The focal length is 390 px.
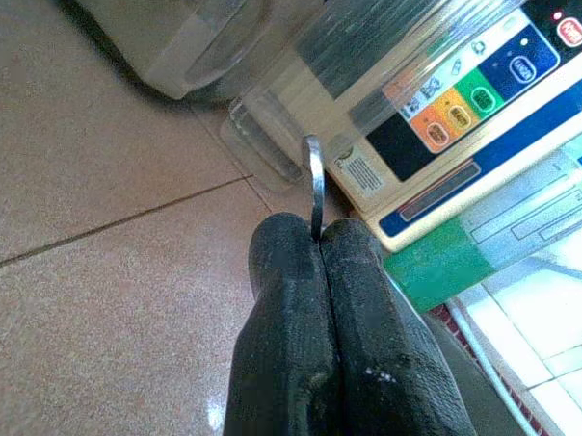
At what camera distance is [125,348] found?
137 millimetres

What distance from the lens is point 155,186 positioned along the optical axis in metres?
0.199

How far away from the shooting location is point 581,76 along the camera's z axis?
26.1 cm

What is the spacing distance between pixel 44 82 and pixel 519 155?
30.4cm

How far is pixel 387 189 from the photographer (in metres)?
0.325

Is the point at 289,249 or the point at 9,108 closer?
the point at 289,249

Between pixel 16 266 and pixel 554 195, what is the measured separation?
324 millimetres

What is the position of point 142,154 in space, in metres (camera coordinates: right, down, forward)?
(-0.078, -0.034, 0.206)

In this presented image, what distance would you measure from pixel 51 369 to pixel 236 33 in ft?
0.610

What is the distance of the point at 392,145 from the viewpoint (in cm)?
31.3

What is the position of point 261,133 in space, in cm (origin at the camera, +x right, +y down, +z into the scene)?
(-2.1, -6.2, 28.5)

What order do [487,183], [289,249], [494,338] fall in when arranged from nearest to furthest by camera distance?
[289,249] < [487,183] < [494,338]

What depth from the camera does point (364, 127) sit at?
0.316m

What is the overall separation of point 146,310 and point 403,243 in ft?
0.790

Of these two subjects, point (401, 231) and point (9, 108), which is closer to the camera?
point (9, 108)

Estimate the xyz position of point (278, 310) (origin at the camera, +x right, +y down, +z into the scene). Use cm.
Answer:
(-0.2, 1.5, 6.2)

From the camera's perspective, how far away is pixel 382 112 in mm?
308

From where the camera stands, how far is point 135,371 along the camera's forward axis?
5.32 inches

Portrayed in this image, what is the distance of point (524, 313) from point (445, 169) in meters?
0.307

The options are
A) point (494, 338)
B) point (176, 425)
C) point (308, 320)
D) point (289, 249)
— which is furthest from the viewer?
point (494, 338)

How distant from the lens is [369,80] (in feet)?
0.960

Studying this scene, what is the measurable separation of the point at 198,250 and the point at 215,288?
21 mm

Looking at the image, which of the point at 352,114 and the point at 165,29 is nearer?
the point at 165,29
